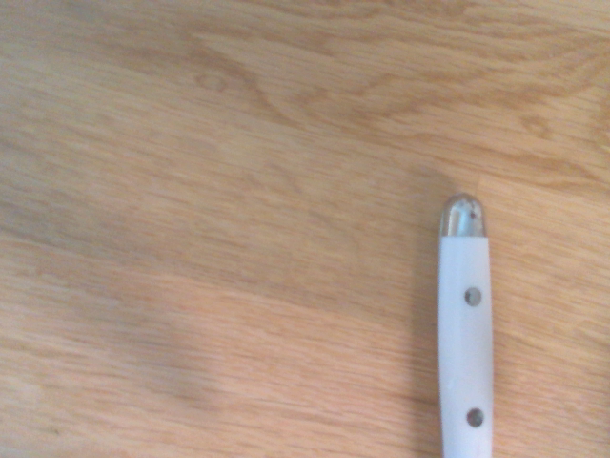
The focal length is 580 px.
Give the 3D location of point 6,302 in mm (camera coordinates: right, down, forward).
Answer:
(-87, 23, 170)

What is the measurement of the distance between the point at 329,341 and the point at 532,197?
0.244 feet

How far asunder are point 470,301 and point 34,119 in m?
0.136

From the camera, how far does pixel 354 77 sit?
175mm

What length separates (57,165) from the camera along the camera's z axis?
0.565 feet

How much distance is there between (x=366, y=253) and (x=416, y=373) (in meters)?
0.038

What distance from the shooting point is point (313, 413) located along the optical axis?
170 mm

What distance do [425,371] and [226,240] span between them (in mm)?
70

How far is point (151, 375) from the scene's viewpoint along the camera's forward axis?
0.557ft

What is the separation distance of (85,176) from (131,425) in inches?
2.90

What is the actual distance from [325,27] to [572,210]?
9.2 cm

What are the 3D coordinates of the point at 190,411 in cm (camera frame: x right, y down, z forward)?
(-3.4, 5.5, 17.0)

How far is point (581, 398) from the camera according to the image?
171mm

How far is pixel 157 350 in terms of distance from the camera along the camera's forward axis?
0.558ft

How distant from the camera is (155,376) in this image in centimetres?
17.0

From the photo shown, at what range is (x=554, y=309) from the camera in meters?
0.172

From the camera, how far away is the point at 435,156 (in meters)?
0.175

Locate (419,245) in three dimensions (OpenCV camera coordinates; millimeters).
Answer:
(34, 7, 173)
